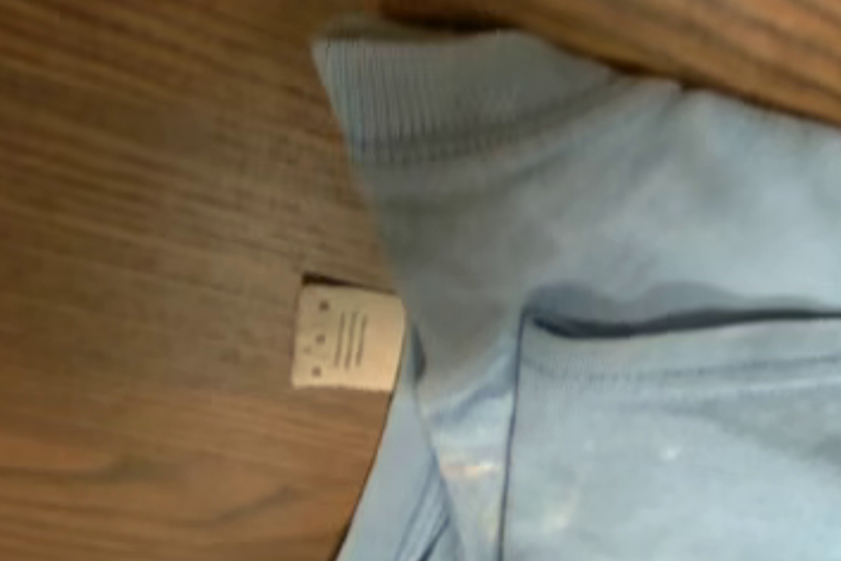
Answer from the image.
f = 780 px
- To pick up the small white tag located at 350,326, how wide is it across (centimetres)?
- Close to 2.2 centimeters.
